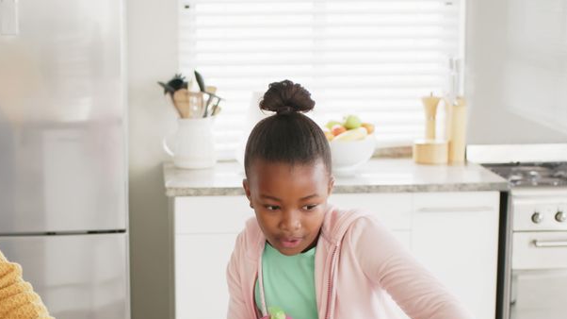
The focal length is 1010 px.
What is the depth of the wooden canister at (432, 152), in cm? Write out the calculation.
Opposite edges: (412, 152), (448, 152)
Physical size ≈ 12.8 cm
Size in the image = 448 − 412 = 36 px
Depth = focal length × physical size / size in the image = 1010 × 12.8 / 36 = 359.1 cm
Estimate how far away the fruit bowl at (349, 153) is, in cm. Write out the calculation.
Opposite edges: (329, 145), (376, 145)
Physical size ≈ 15.5 cm
Size in the image = 376 − 329 = 47 px
Depth = focal length × physical size / size in the image = 1010 × 15.5 / 47 = 333.1 cm
